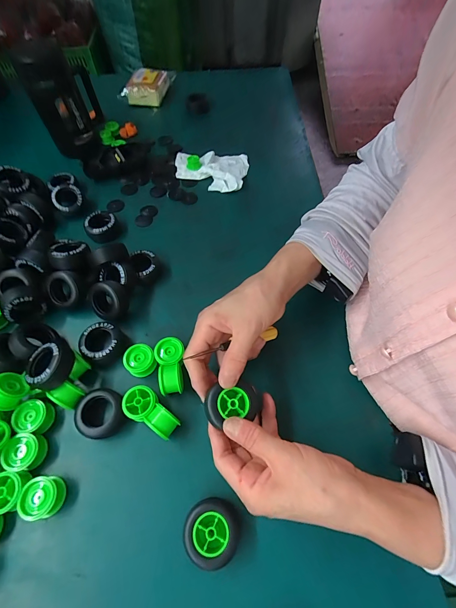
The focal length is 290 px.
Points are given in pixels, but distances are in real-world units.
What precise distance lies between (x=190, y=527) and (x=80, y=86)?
0.643m

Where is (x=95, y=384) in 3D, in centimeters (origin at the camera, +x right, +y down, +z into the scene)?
(-15.7, 9.6, 34.7)

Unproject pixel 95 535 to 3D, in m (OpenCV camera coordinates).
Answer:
(-0.123, 0.216, 0.271)

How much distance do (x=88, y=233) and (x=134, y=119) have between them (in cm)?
29.0

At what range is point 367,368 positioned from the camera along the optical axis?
294 mm

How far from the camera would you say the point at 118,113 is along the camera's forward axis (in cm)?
56.7

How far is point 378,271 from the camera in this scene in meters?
0.247

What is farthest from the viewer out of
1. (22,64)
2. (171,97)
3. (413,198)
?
(171,97)

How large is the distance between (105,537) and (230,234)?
0.395 metres

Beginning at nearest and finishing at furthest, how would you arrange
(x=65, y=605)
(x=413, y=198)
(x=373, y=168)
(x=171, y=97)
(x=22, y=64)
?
1. (x=413, y=198)
2. (x=65, y=605)
3. (x=373, y=168)
4. (x=22, y=64)
5. (x=171, y=97)

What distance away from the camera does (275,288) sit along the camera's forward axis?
292 mm

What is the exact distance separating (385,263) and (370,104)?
1782mm

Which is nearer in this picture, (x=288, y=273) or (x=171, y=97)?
(x=288, y=273)

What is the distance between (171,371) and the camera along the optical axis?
32.1 cm

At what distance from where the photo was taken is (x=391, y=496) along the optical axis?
221 mm

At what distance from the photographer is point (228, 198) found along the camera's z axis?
490 millimetres

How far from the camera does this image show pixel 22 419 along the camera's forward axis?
30.2 cm

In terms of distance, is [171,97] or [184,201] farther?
[171,97]

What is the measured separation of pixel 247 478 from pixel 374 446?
147 mm

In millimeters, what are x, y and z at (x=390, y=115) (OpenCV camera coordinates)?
(874, -1015, 1570)

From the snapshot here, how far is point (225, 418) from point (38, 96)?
54.6cm

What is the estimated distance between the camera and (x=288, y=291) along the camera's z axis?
31.1cm

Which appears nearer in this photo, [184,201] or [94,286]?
[94,286]
